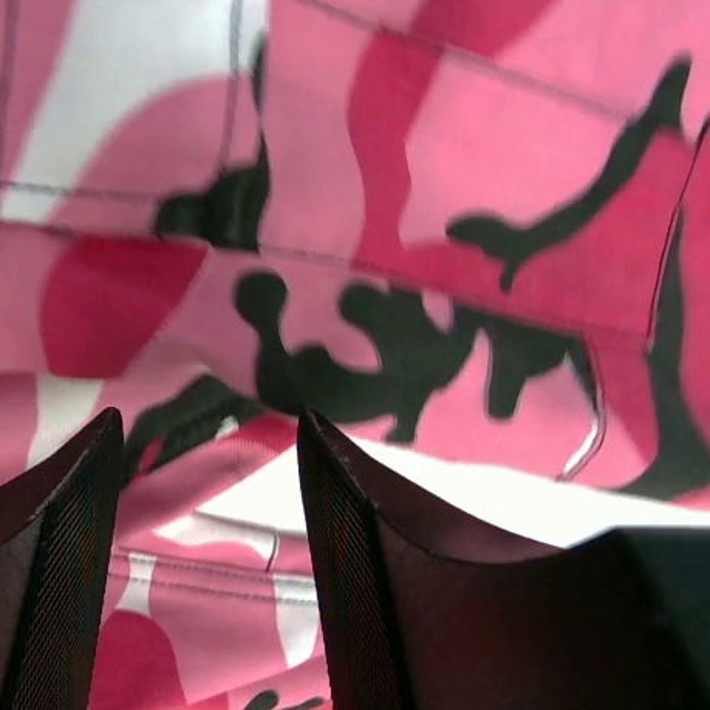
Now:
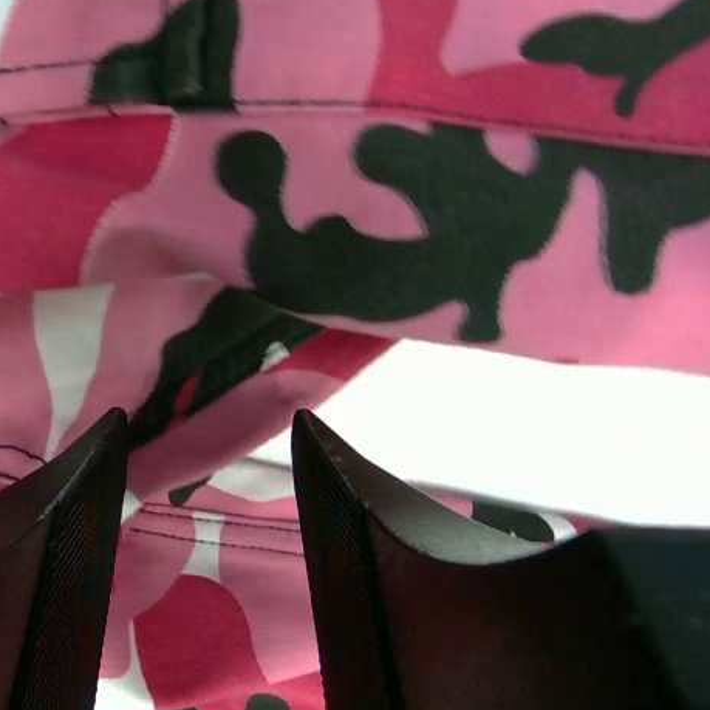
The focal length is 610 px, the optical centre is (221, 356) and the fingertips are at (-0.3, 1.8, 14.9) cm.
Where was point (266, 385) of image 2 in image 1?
[216, 451]
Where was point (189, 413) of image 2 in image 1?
[150, 470]
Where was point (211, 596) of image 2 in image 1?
[141, 629]
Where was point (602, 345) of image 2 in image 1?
[475, 451]
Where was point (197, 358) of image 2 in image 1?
[163, 424]
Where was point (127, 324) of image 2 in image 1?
[118, 394]
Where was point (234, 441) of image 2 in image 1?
[181, 497]
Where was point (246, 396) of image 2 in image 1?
[198, 459]
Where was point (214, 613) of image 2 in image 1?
[144, 644]
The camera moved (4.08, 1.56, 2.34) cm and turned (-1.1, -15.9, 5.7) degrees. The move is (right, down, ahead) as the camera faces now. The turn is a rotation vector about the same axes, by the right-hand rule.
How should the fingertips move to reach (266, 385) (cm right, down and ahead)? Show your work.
In image 1: (216, 451)
Lens distortion: small
Corrected for the turn = (216, 451) rotated by (1.1, 15.9, -5.7) degrees = (398, 434)
Disparity in x = 398 - 266 = 132 px
Pixels from centre = 398 - 221 = 177 px
Depth = (focal length * move right - pixels from centre * move ahead) / disparity = (610 * 4.08 - 177 * 2.34) / 132 = (2488.8 - 414.18) / 132 = 2074.62 / 132 = 15.7 cm
Right of the camera = (x - centre x) * depth / focal length = (266 - 221) * 15.7 / 610 = 1.2 cm
Down from the camera = (y - centre y) * depth / focal length = (385 - 356) * 15.7 / 610 = 0.7 cm
Offset = (right, down, depth) - fingertips = (1.2, 0.7, 15.7) - (-0.3, 1.8, 14.9) = (1.5, -1.1, 0.8) cm
Would the fingertips close on that exact spot? maybe
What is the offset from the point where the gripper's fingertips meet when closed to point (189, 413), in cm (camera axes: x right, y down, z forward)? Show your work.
In image 1: (150, 470)
Lens distortion: small
Corrected for the turn = (150, 470) rotated by (1.1, 15.9, -5.7) degrees = (331, 457)
Disparity in x = 331 - 189 = 142 px
Pixels from centre = 331 - 221 = 110 px
Depth = (focal length * move right - pixels from centre * move ahead) / disparity = (610 * 4.08 - 110 * 2.34) / 142 = (2488.8 - 257.4) / 142 = 2231.4 / 142 = 15.7 cm
Right of the camera = (x - centre x) * depth / focal length = (189 - 221) * 15.7 / 610 = -0.8 cm
Down from the camera = (y - centre y) * depth / focal length = (413 - 356) * 15.7 / 610 = 1.5 cm
Offset = (right, down, depth) - fingertips = (-0.8, 1.5, 15.7) - (-0.3, 1.8, 14.9) = (-0.5, -0.3, 0.8) cm
Would the fingertips close on that exact spot? maybe
